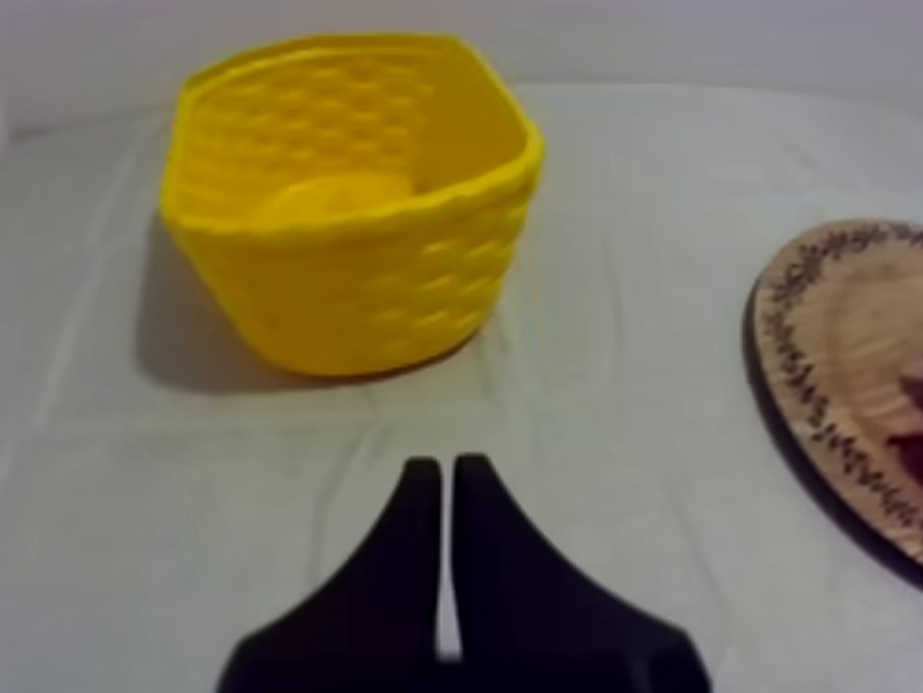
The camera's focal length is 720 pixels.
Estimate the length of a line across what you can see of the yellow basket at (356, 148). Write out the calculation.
Real span: about 17.5 cm
Opposite edges: (161, 205), (525, 205)
Span in pixels = 525 - 161 = 364 px
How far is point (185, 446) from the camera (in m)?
0.35
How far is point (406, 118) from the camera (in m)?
0.49
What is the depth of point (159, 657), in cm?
26.7
